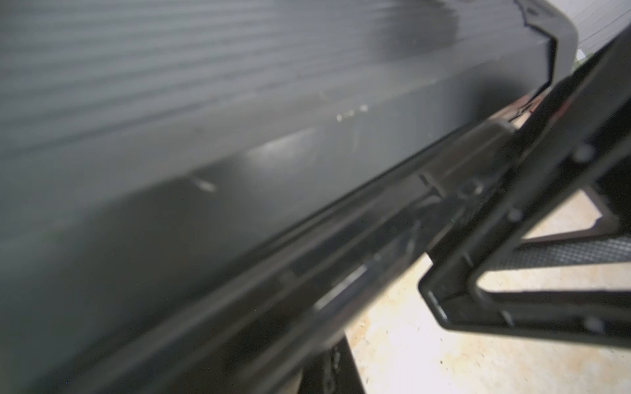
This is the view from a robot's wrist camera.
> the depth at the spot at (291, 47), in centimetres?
The estimated depth of the spot at (291, 47) from the camera is 5.1 cm.
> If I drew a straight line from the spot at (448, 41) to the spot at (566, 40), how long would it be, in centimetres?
The actual distance between the spot at (448, 41) and the spot at (566, 40) is close to 7.4 cm.
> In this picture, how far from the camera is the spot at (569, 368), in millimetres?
Along the camera's viewing axis, the spot at (569, 368) is 153 mm out.
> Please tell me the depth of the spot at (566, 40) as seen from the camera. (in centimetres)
The camera sees the spot at (566, 40) at a depth of 9.5 cm.
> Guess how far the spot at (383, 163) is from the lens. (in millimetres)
The spot at (383, 163) appears at a camera distance of 58 mm.
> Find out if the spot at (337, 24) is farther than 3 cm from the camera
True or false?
True.
